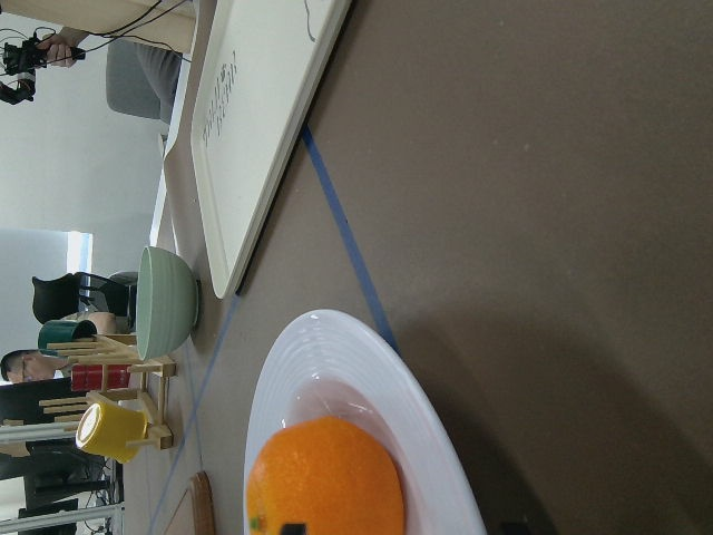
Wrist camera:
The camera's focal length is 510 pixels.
Q: A person stands across from the camera looking straight at it. To that person, is the orange at x=323, y=474 on the right or left side of the yellow cup at x=107, y=424?
A: left
Q: If the frame were rotated by two half-turns, where would the orange at x=323, y=474 sit relative to the yellow cup at x=107, y=424, left or right?
A: right
